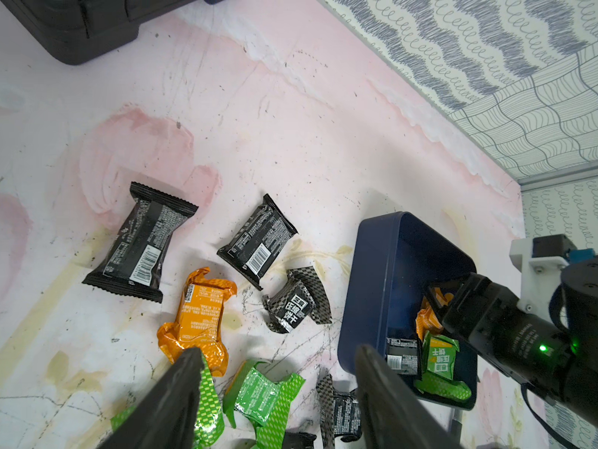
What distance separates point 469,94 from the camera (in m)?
0.543

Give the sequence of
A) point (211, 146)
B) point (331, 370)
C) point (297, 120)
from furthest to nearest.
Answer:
point (297, 120), point (331, 370), point (211, 146)

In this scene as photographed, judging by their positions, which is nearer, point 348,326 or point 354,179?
point 348,326

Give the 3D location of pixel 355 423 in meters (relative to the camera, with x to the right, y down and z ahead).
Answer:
(0.059, 0.197, 0.277)

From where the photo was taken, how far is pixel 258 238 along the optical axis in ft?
0.807

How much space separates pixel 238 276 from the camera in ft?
0.800

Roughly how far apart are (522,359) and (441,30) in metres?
0.458

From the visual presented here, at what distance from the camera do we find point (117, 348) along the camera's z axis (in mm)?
181

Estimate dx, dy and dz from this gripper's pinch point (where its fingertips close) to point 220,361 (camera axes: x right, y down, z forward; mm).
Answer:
(-59, 60, 114)

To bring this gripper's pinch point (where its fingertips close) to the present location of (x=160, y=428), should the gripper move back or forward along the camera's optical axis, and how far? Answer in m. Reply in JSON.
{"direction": "back", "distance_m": 0.032}

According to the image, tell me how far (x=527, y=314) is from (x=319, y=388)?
0.218 m

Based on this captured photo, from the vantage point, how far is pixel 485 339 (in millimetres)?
274

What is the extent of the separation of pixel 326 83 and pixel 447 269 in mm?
329

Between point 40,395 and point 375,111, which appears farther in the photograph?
point 375,111

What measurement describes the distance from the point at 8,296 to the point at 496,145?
0.895 metres

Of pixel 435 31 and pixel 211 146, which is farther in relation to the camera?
pixel 435 31

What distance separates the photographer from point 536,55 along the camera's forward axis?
18.00 inches

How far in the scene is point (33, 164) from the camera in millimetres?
165

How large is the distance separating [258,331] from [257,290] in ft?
0.120

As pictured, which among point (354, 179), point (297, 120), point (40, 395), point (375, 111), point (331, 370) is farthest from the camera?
point (375, 111)

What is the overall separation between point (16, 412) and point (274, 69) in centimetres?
36.5

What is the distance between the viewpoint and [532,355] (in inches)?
9.54

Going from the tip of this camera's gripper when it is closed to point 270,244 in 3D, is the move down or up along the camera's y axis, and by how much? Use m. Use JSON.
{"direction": "up", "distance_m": 0.030}

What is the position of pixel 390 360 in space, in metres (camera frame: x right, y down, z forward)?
(0.110, 0.154, 0.321)

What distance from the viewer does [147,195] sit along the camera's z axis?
0.631 feet

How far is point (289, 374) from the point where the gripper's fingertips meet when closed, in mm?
171

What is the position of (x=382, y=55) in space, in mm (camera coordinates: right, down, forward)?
(155, -299, 483)
